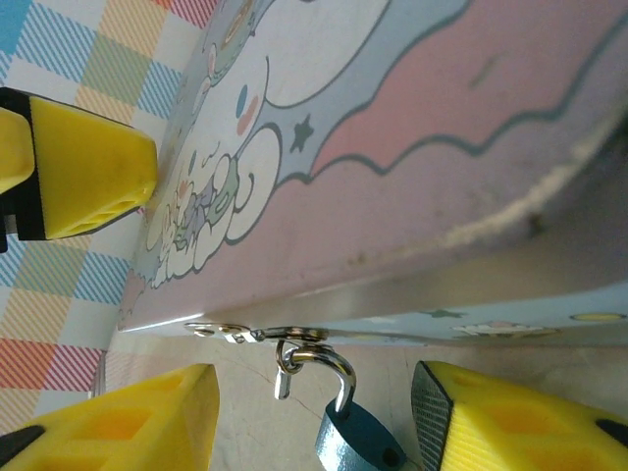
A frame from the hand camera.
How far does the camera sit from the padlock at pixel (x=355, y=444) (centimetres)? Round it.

It's about 10 centimetres away.

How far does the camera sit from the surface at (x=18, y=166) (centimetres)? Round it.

It's about 12 centimetres away.

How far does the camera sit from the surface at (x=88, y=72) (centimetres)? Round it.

It's about 62 centimetres away.

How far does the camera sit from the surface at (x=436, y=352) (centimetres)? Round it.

It's about 11 centimetres away.

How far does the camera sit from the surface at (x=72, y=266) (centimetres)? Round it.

It's about 66 centimetres away.

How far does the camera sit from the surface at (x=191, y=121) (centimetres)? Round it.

It's about 13 centimetres away.

